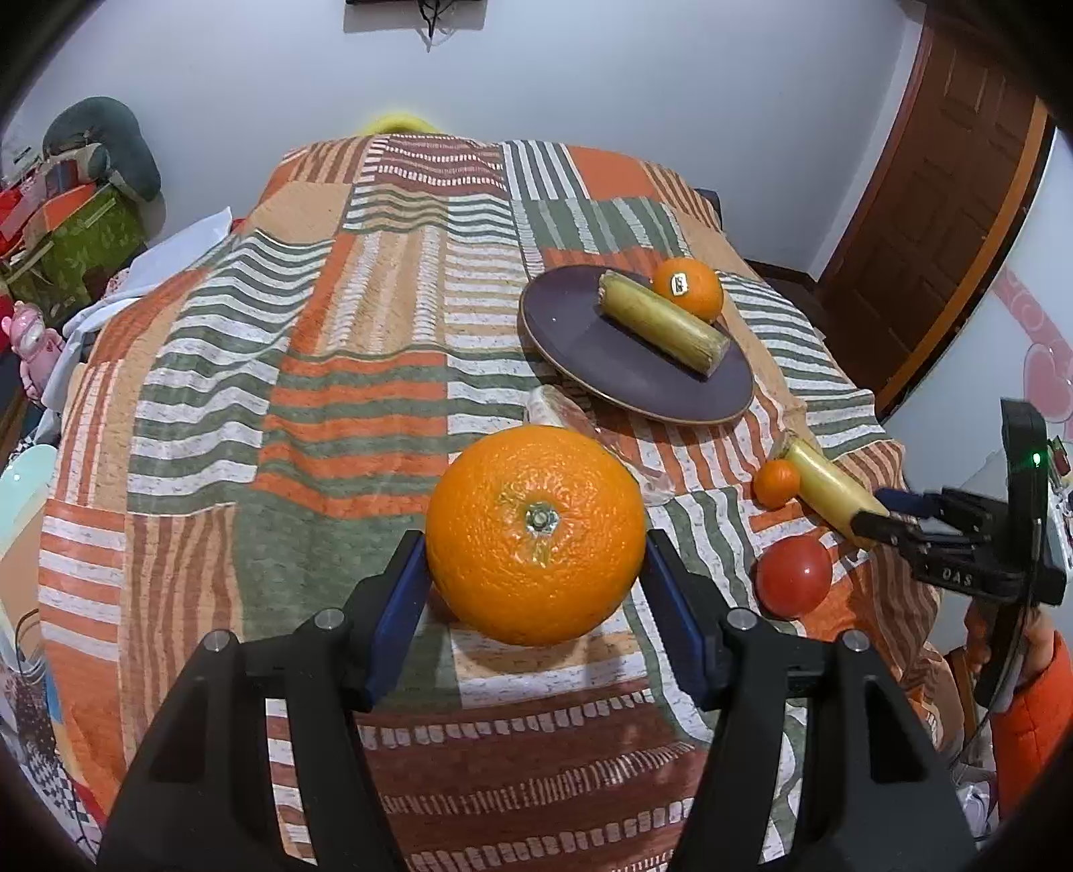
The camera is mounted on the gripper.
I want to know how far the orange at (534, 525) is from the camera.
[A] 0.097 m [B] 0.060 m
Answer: A
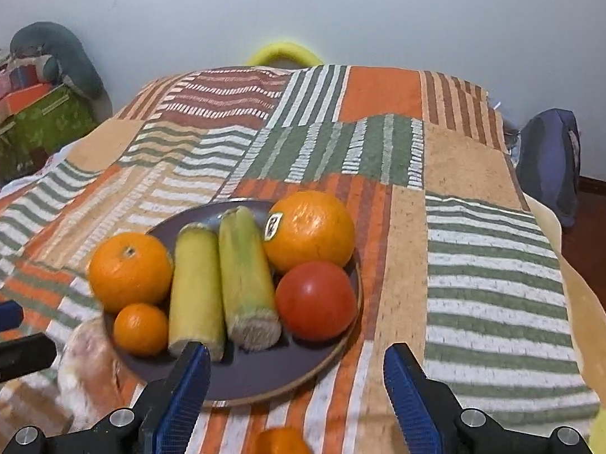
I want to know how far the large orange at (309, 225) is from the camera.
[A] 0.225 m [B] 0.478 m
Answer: A
